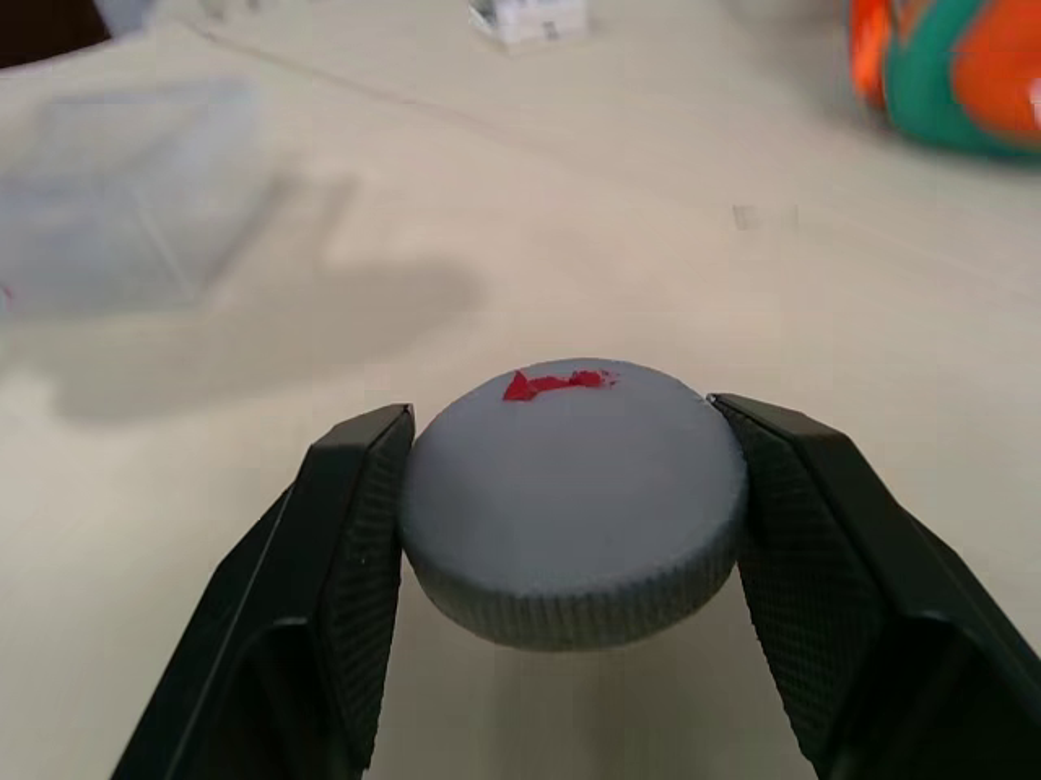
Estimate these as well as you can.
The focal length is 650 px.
the lid measured width = 43 millimeters.
